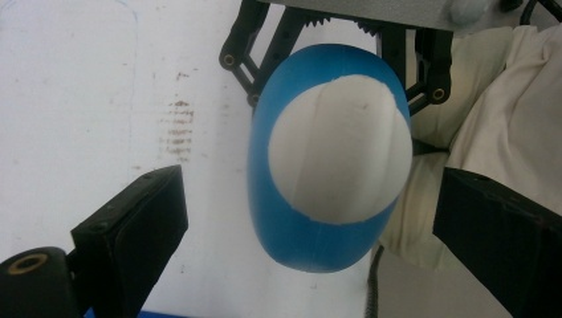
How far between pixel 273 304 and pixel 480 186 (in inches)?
12.66

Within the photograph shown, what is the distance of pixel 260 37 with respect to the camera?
337 millimetres

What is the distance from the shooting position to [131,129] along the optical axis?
352mm

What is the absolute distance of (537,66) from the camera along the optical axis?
14.74 inches

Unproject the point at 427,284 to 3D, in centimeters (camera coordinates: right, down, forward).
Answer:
(46.2, 39.2, 89.1)

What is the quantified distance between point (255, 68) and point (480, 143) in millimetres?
374

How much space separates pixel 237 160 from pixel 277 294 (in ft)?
0.553

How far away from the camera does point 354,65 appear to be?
9.4cm

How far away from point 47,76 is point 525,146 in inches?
24.01

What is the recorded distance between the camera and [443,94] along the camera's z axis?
13.4 cm

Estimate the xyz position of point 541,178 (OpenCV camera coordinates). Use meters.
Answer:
(0.312, 0.023, 0.340)

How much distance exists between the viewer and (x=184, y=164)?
13.73 inches

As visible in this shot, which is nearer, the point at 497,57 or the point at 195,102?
the point at 195,102

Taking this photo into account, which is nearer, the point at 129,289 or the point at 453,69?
the point at 129,289

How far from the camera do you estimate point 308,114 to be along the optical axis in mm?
69

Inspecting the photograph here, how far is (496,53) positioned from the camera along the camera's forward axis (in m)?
0.400

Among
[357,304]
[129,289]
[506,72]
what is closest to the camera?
[129,289]
